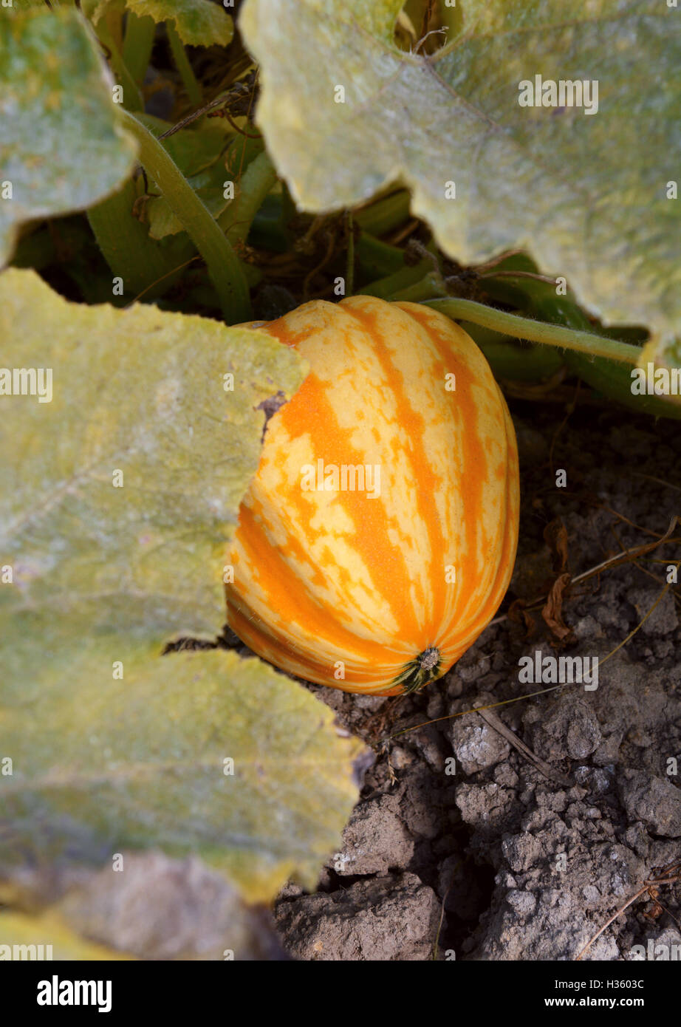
Prompt: Give me the depth of the striped squash at (x=389, y=524).
Response: About 50.1 cm.

Prompt: Quick one: depth of the spot at (x=323, y=443)?
Response: Close to 49.9 cm.

Prompt: How far is the spot at (x=195, y=599) from where the picture was taken?
Response: Looks like 44.2 cm.

Prompt: Depth of the spot at (x=668, y=604) from the viewer?
Response: Depth: 58.4 cm.

Prompt: Straight-line distance, the spot at (x=323, y=443) to the striped squash at (x=389, y=524)?
Response: Looks like 3.7 cm.

Prompt: From this vantage point, how far off is the spot at (x=587, y=793)?
Response: 53.9 cm or so.

Prompt: Judging from the image, how far is the spot at (x=195, y=599) from the spot at (x=668, y=604)?
Response: It comes to 22.9 cm.

